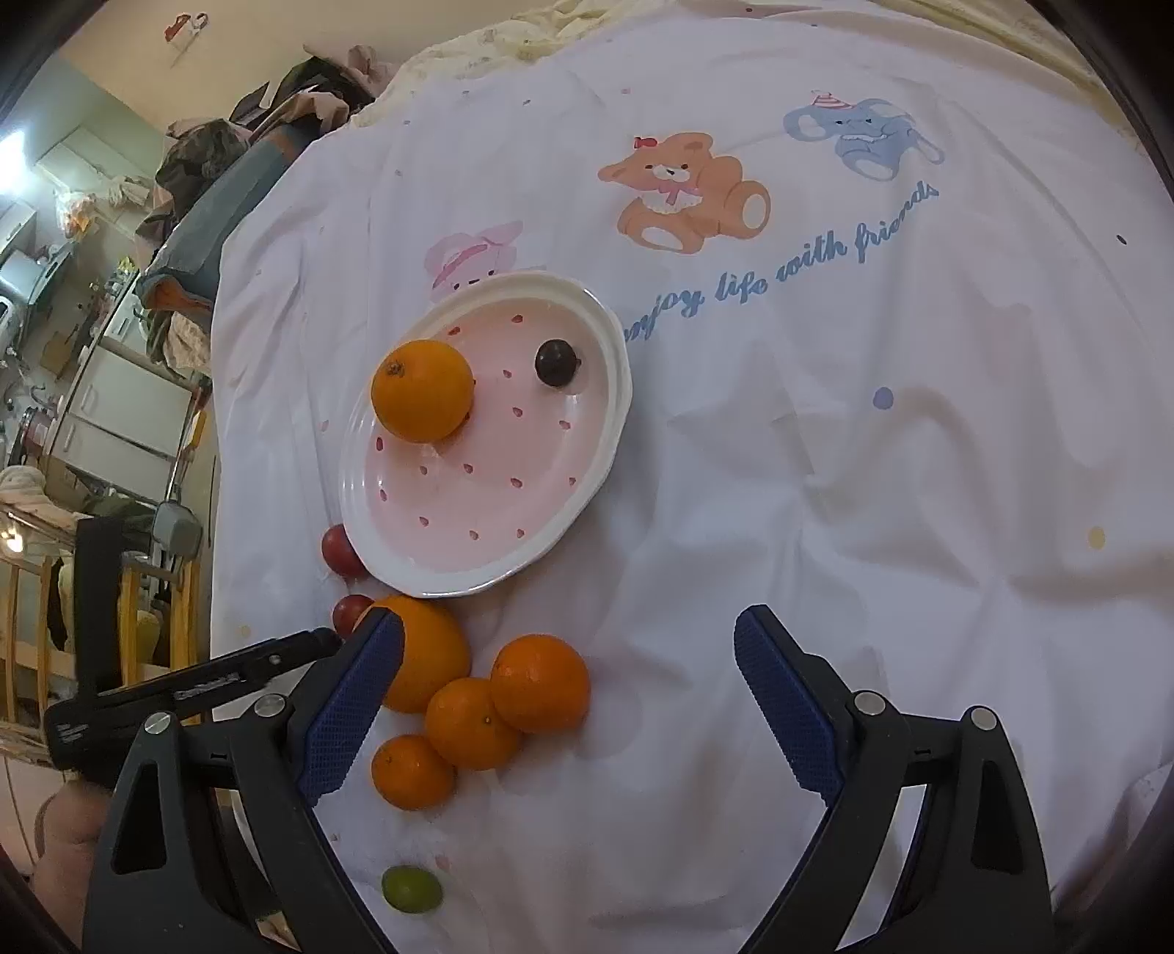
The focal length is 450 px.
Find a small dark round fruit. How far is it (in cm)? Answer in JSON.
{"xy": [556, 362], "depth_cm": 23.9}
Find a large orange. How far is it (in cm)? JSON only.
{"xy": [467, 730], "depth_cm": 17.4}
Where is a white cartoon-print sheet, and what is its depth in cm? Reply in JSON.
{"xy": [882, 266], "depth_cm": 17.5}
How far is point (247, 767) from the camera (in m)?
0.050
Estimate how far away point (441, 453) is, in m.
0.273
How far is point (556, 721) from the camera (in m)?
0.167
